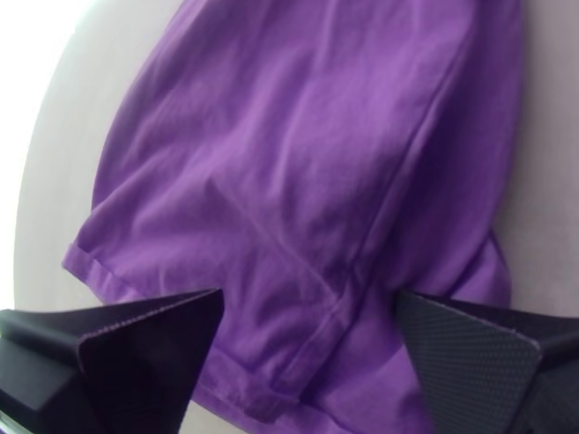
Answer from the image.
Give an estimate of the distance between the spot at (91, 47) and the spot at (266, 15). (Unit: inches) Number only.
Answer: 7.8
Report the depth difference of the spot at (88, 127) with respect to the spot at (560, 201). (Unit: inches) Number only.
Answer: 3.7
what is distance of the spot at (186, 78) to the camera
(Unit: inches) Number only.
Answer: 5.4
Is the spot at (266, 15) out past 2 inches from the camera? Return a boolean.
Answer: True
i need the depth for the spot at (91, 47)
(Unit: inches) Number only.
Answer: 8.0
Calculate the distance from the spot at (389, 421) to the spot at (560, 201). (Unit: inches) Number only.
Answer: 4.9
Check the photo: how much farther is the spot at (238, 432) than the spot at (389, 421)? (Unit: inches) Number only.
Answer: 1.7
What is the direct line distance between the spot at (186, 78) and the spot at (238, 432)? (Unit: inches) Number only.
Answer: 7.8
